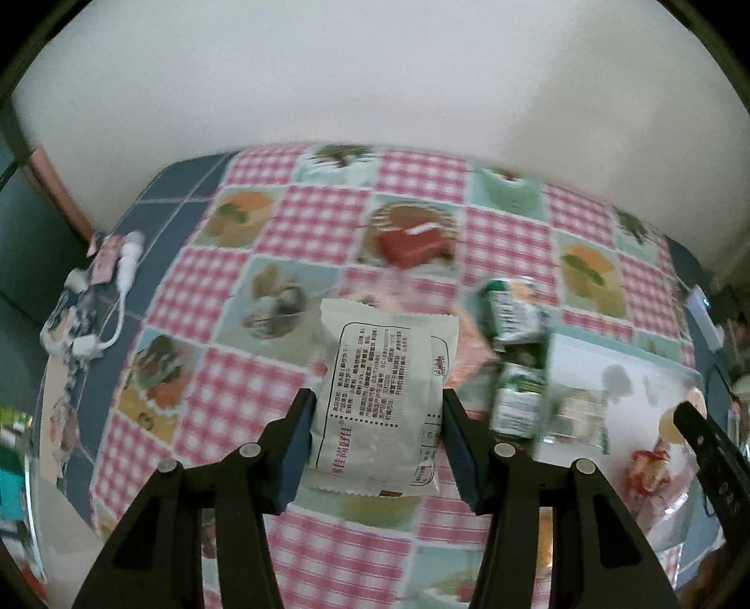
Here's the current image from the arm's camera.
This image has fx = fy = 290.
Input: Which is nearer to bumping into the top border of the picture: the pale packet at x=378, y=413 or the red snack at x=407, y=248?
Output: the red snack
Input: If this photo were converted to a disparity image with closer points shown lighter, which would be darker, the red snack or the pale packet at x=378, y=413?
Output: the red snack
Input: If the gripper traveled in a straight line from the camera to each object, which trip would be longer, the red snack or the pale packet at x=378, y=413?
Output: the red snack
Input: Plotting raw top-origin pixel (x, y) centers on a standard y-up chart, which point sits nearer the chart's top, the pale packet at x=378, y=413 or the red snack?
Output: the pale packet
